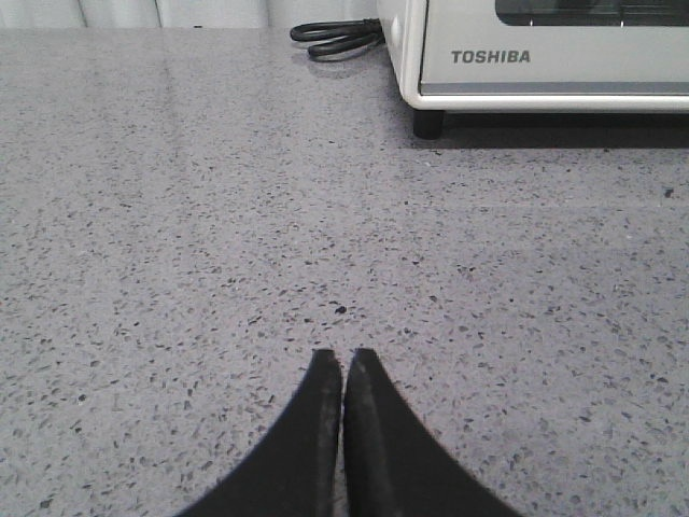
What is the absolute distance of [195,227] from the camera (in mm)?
243

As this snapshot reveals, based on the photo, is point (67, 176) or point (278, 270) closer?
point (278, 270)

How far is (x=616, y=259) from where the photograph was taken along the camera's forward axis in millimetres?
222

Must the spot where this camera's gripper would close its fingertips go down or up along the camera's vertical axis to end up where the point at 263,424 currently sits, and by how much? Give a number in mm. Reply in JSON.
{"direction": "down", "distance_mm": 23}

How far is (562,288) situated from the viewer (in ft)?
0.679

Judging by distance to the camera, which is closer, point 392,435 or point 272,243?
point 392,435

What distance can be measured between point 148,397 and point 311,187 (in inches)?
5.45

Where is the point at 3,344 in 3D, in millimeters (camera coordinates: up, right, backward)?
(-37, -118, -185)

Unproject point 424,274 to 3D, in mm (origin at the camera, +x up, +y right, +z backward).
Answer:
(-15, 32, -215)

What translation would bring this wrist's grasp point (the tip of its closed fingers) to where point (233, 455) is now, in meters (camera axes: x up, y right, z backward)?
(-0.028, -0.031, -0.034)

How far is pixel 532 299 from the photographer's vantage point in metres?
0.201

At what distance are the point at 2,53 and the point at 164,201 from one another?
330 millimetres

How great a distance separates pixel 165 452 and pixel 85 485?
0.021 meters

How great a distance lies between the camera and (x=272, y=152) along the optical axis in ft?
1.010

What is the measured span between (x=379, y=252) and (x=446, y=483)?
16.2 cm

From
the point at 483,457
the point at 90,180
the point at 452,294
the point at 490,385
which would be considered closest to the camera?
the point at 483,457

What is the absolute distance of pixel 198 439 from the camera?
0.505ft

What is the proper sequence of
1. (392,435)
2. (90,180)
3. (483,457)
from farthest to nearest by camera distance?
(90,180)
(483,457)
(392,435)

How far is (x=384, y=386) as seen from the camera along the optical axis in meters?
0.094

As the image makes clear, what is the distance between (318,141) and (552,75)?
13.4 cm

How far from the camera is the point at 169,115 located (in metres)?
0.352

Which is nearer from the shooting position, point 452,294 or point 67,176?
point 452,294

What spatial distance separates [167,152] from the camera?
1.011 ft

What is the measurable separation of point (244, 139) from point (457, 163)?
5.03 inches

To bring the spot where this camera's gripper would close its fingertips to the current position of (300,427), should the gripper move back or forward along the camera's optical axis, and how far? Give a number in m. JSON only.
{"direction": "back", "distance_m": 0.036}

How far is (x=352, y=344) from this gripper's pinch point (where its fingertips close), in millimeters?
68

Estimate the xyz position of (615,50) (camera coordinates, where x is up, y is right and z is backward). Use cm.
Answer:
(9.5, 13.7, -27.2)
